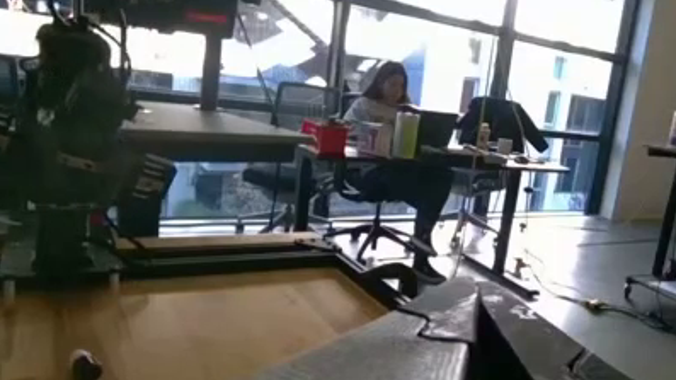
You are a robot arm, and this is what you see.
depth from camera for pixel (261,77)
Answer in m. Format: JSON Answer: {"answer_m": 3.658}
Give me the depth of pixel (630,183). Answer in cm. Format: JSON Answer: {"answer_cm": 485.3}
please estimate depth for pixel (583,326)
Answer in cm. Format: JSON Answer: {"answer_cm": 281.7}
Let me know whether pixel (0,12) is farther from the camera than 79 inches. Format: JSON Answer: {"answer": true}
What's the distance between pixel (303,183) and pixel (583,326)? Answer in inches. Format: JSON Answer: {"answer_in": 66.2}
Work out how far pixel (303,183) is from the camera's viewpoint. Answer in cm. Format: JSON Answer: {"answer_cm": 290.3}
